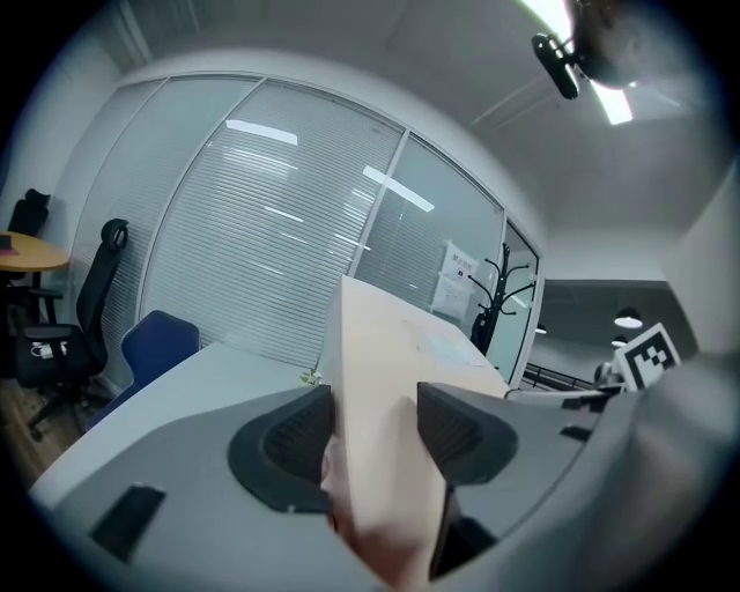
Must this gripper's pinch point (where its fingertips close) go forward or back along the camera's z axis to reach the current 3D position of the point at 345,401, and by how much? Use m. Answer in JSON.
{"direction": "back", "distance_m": 0.021}

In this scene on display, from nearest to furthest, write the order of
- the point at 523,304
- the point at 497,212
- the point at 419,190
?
the point at 419,190, the point at 497,212, the point at 523,304

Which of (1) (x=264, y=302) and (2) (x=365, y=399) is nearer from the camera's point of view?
(2) (x=365, y=399)

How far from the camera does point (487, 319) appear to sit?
0.878m

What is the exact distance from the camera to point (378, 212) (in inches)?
35.35

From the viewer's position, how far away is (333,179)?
2.633ft

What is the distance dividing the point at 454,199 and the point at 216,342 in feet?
5.405

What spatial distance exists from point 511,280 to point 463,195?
940mm

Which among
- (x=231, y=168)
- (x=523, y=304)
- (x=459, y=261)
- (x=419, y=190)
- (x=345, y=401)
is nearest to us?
(x=345, y=401)

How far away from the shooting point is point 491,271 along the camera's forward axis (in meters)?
1.205

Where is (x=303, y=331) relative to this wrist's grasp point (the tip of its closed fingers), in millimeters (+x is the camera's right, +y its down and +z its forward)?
(-343, 117, 690)

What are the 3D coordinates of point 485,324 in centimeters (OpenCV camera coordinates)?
(63.8, 16.1, 88.5)

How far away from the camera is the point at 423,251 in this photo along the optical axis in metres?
0.999

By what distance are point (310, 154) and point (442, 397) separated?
3.666 ft

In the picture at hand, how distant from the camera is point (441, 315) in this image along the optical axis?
3.446 ft

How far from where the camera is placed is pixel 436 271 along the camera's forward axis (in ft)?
3.394

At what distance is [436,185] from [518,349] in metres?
1.795

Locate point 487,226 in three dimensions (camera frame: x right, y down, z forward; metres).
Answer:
(0.910, -0.559, 1.186)

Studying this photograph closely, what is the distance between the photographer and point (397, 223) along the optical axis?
936mm

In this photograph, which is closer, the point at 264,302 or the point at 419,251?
the point at 264,302

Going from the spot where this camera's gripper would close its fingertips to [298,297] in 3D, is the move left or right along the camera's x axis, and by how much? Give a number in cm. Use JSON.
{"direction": "left", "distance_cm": 35.8}

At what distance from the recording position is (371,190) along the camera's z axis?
2.869 feet

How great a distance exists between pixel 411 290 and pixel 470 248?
58.2 cm

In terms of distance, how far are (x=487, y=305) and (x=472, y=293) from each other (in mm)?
211

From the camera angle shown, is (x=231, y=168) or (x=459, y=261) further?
(x=459, y=261)

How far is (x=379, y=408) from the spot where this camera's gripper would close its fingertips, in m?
0.022

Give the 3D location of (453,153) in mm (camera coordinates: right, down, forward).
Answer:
(639, -1133, 1073)
